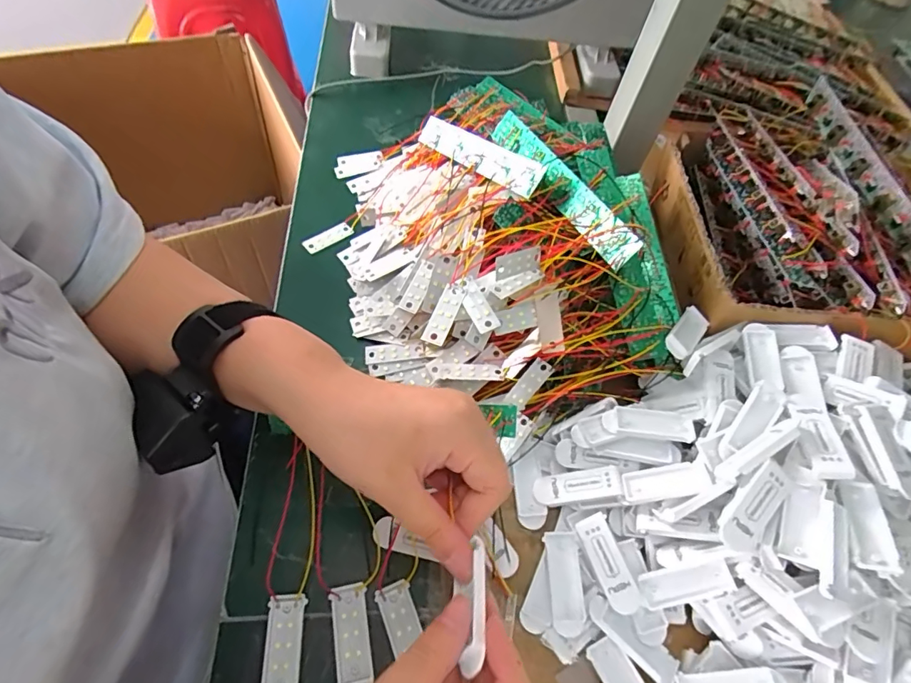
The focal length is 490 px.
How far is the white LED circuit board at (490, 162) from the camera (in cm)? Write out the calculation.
Edges: (422, 127), (538, 185)
Real span ≈ 11.3 cm
Span in the image = sqrt((538 - 422)^2 + (185 - 127)^2) = 130 px
Depth = focal length * real span / span in the image = 490 * 11.3 / 130 = 42.6 cm
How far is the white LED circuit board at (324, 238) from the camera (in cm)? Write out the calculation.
Edges: (305, 249), (352, 227)
Real span ≈ 4.8 cm
Span in the image = sqrt((352 - 305)^2 + (249 - 227)^2) = 52 px
Depth = focal length * real span / span in the image = 490 * 4.8 / 52 = 45.2 cm
